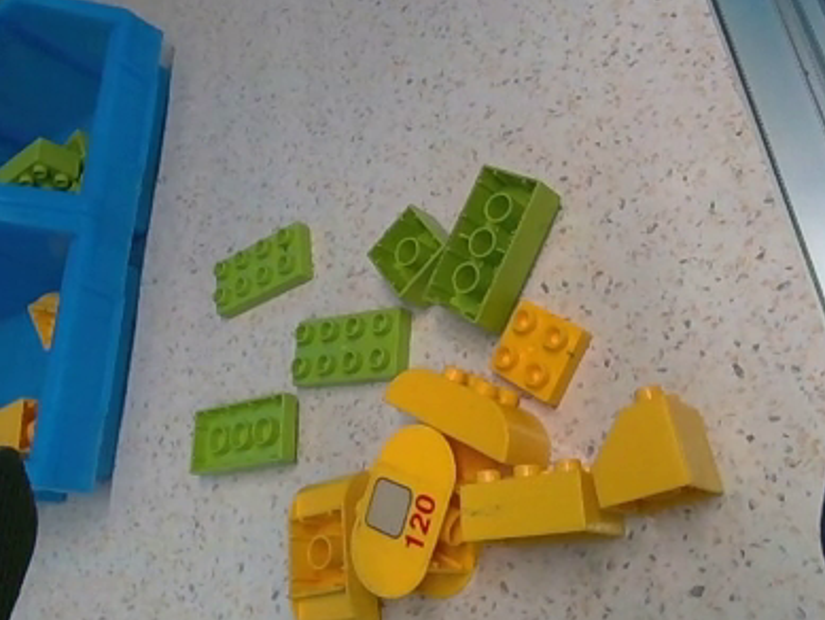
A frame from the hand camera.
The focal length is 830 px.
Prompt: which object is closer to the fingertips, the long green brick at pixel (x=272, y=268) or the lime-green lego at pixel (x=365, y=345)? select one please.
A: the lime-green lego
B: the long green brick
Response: A

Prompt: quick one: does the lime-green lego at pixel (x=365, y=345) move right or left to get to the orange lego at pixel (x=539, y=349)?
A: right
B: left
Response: A

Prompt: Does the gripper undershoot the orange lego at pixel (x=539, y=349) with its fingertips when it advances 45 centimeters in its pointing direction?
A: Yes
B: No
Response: B

